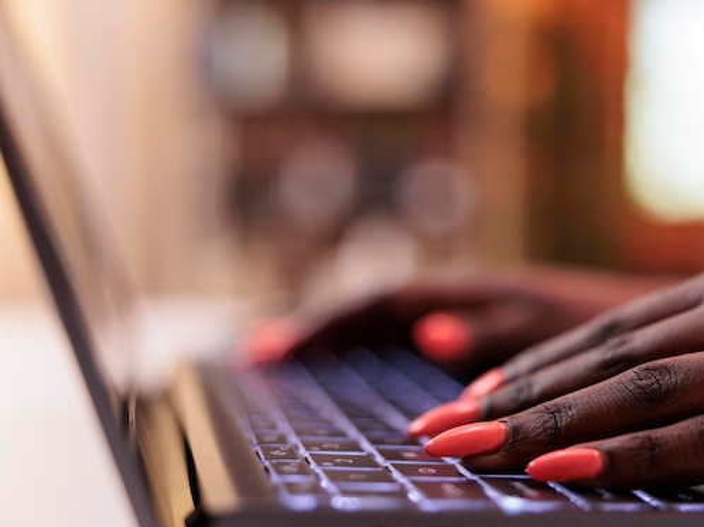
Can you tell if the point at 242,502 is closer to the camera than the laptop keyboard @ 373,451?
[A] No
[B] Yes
[B] Yes
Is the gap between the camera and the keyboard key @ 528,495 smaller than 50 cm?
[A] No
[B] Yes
[B] Yes
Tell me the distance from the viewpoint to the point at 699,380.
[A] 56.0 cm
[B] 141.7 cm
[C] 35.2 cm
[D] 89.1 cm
[C] 35.2 cm
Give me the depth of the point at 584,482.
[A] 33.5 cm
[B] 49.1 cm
[A] 33.5 cm
